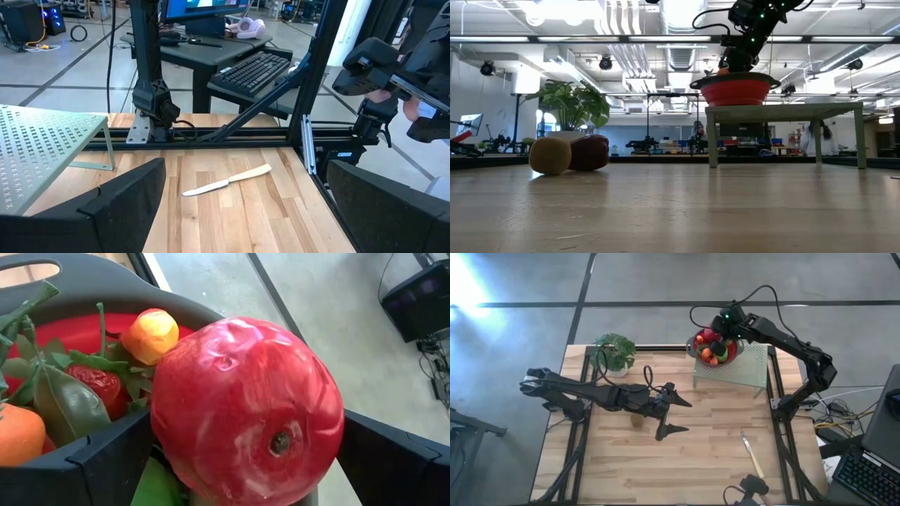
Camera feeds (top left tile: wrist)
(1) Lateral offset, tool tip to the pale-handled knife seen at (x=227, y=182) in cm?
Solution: 1.2 cm to the left
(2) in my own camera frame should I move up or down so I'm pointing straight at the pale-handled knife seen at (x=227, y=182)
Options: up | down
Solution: down
